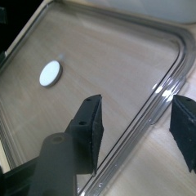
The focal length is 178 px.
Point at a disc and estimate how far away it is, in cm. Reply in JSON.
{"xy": [50, 73], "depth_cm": 21.9}
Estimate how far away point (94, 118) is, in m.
0.077
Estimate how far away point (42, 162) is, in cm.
5.6
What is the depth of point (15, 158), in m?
0.193
